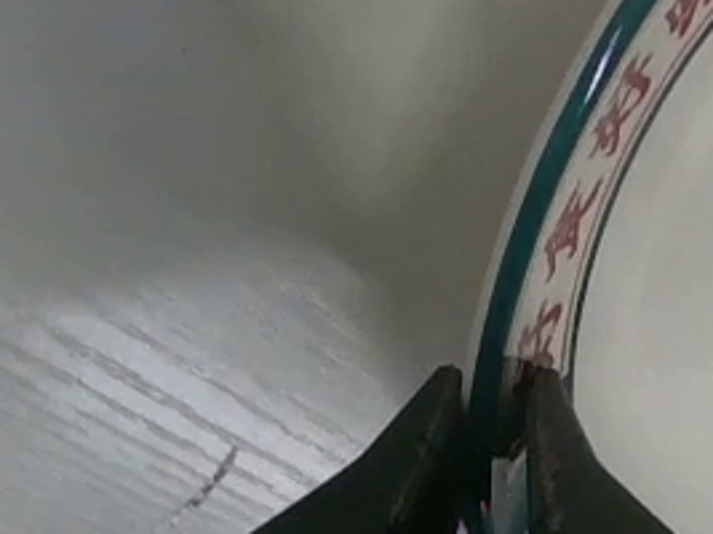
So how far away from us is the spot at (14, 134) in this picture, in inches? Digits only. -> 5.4
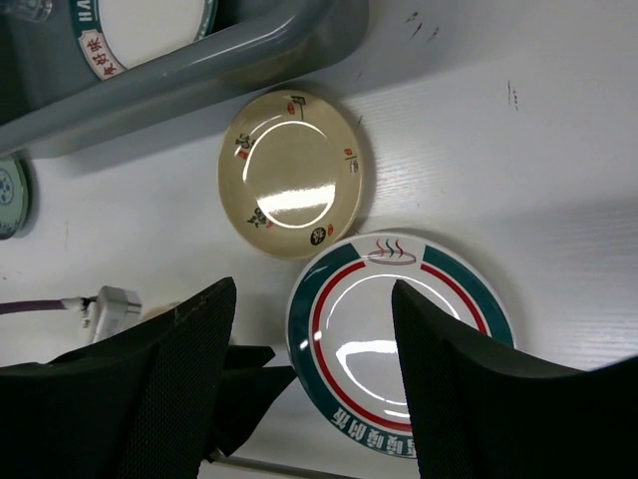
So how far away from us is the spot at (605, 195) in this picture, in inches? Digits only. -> 10.6
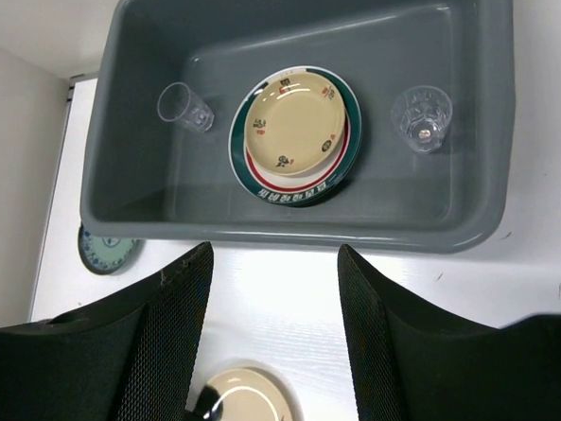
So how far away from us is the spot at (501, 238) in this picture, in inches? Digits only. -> 16.1
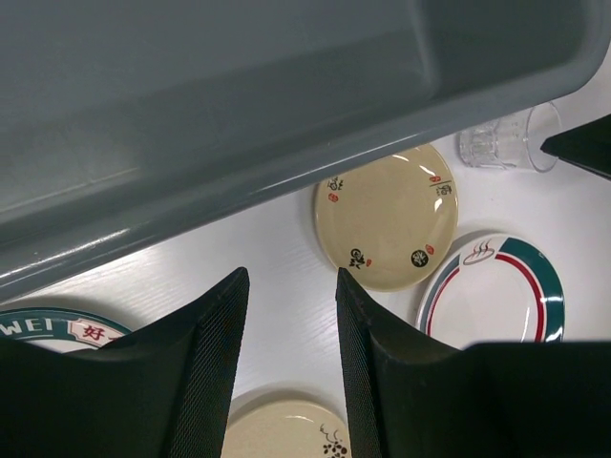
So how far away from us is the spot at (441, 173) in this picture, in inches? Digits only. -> 14.5
